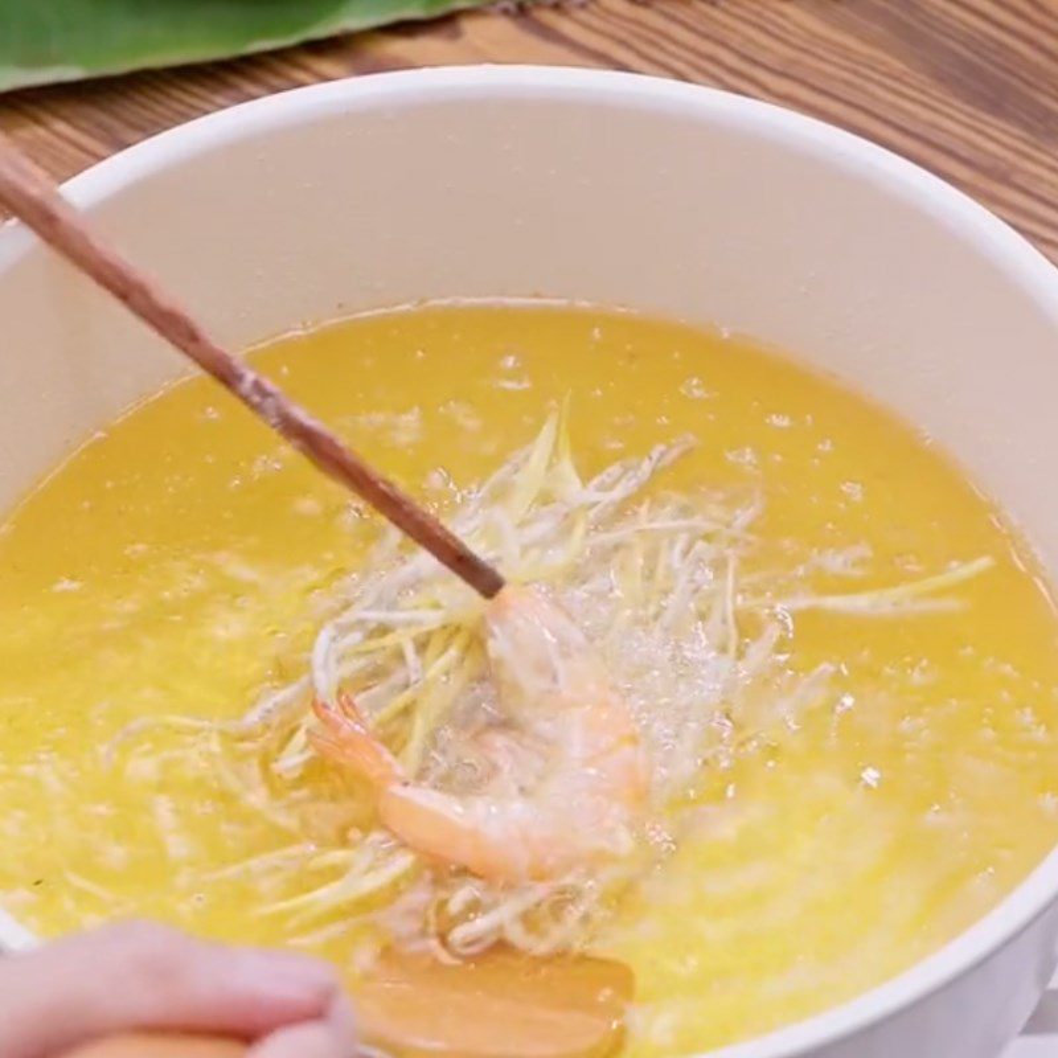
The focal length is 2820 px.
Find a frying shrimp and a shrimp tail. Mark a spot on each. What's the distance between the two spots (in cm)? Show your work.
Frying shrimp: pixel (529, 728), depth ≈ 53.3 cm
Shrimp tail: pixel (353, 742), depth ≈ 52.5 cm
Difference in the image plane ≈ 3.3 cm
Depth difference = 53.3 - 52.5 = 0.8 cm
Total distance = sqrt(difference in the image plane^2 + depth difference^2) = sqrt(3.3^2 + 0.8^2) = 3.4 cm
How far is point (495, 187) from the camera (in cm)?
62.2
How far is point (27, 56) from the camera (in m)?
0.680
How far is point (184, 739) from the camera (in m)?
0.550
